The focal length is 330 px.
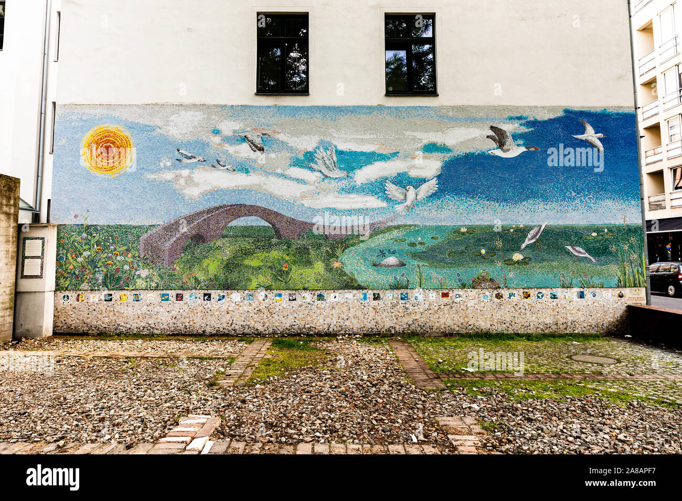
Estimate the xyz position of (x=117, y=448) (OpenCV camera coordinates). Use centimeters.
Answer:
(-192, 170, 286)

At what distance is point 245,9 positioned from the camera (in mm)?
7328

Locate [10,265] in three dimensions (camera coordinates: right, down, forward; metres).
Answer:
(-6.46, 0.29, 6.50)

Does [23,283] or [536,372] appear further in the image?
[23,283]

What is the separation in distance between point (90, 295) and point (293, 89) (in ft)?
20.5

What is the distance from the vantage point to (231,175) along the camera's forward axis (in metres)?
7.16

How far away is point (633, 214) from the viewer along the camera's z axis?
7281 millimetres

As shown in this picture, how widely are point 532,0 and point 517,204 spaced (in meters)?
4.61

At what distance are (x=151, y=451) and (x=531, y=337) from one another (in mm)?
6894

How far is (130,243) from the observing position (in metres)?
7.03

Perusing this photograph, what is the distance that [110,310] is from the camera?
22.9 ft

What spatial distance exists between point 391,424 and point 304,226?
4.62 m

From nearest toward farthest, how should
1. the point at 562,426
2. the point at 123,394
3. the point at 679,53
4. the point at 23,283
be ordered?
the point at 562,426 < the point at 123,394 < the point at 23,283 < the point at 679,53

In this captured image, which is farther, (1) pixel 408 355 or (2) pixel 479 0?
(2) pixel 479 0

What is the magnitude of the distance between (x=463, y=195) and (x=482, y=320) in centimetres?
272

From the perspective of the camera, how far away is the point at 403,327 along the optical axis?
7.06 m

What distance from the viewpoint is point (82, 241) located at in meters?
7.05

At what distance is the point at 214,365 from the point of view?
5168 millimetres

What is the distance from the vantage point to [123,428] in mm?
3182

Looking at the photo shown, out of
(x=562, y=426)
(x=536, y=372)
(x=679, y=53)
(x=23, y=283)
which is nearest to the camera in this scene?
(x=562, y=426)

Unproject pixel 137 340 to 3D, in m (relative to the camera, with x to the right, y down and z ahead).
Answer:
(-4.07, 1.80, 6.63)

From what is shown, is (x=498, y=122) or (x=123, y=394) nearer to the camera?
(x=123, y=394)

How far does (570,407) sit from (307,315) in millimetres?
4685
